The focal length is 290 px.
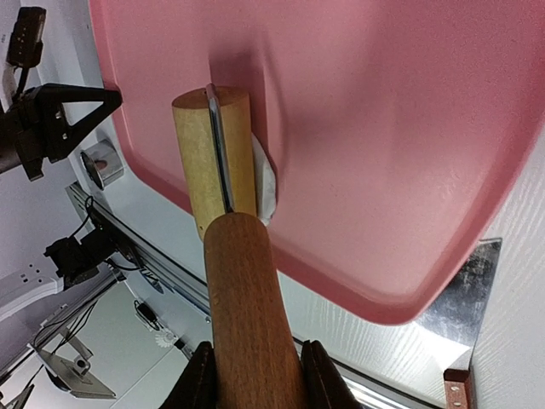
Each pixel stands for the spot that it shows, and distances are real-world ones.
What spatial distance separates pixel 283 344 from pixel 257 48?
13.2cm

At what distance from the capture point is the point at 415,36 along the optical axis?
0.289 feet

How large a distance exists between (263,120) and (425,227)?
0.10 metres

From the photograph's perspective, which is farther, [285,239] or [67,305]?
[67,305]

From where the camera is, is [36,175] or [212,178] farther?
[36,175]

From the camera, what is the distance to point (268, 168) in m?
0.17

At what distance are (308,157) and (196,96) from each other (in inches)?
2.66

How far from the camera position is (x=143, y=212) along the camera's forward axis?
39.0 cm

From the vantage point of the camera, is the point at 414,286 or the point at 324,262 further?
the point at 324,262

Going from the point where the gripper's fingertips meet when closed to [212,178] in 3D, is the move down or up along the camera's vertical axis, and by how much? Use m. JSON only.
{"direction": "up", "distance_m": 0.065}

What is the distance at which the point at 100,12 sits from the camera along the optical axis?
0.630ft

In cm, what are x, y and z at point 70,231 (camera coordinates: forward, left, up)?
(65.6, 51.9, -6.9)

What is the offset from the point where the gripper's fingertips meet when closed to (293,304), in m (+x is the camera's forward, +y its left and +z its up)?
(0.172, -0.023, -0.043)

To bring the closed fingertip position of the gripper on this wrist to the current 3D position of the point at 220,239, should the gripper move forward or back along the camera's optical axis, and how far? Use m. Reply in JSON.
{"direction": "forward", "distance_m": 0.028}

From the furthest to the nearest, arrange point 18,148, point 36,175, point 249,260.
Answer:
point 36,175, point 18,148, point 249,260

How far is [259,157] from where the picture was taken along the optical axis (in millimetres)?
166

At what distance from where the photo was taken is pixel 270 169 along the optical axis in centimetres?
17.2

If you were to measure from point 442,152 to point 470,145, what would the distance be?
0.044ft

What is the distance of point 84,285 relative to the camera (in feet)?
2.33

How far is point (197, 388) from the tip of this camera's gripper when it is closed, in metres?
0.04

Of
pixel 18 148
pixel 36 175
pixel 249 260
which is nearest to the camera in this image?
pixel 249 260

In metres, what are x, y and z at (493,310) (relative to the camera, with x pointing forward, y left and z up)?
(0.129, -0.134, -0.062)

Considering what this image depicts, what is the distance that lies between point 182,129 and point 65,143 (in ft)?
0.54

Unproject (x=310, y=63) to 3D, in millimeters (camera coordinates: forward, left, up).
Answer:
(123, -20, 65)

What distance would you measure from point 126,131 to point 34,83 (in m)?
0.39

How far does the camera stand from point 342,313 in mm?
224

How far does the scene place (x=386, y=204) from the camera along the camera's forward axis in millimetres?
141
